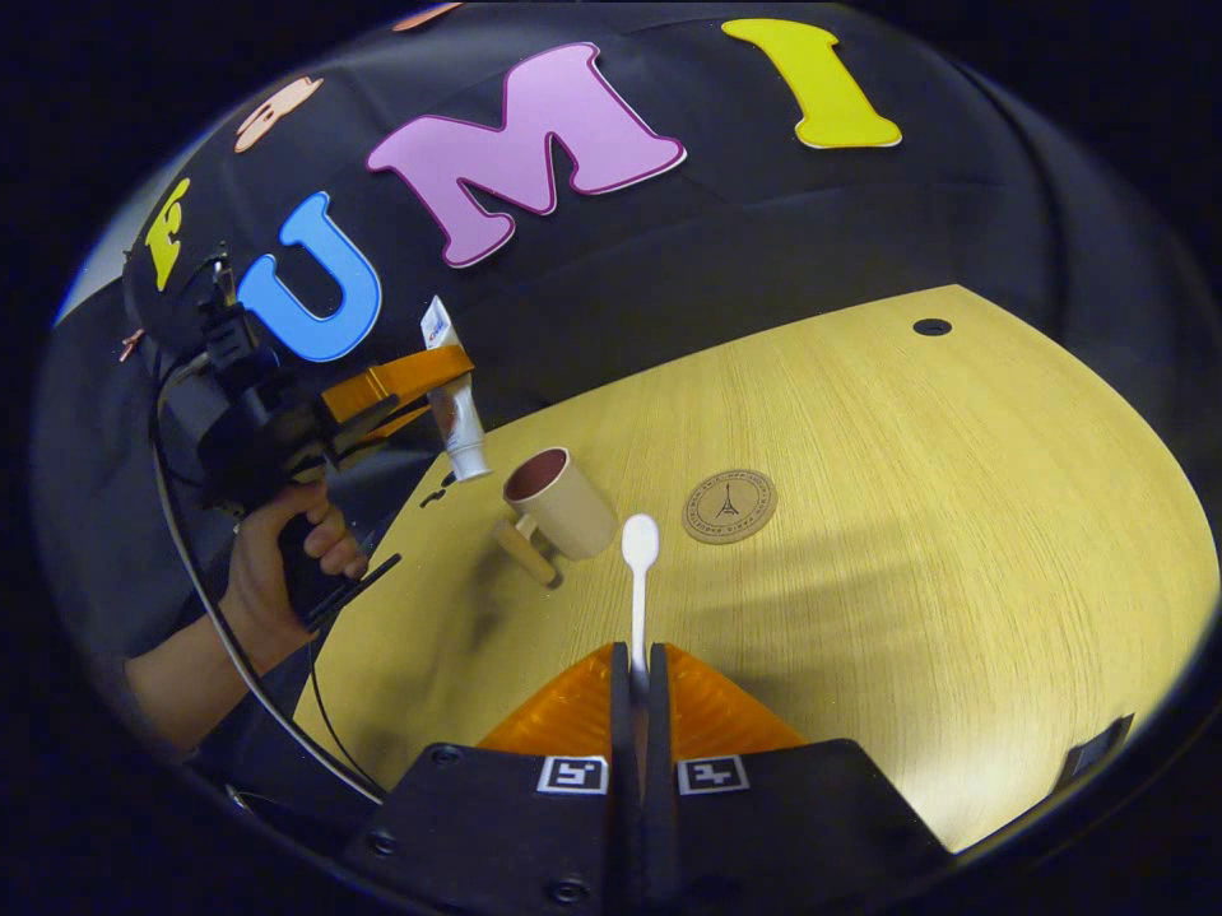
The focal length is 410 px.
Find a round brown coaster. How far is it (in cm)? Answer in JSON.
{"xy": [728, 506], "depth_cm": 36.4}
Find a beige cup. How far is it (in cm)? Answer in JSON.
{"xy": [560, 501], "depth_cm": 35.6}
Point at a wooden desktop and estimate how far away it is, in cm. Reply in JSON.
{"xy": [927, 510], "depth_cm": 24.9}
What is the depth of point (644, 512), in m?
0.412
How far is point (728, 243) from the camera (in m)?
0.451
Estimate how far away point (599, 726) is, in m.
0.086
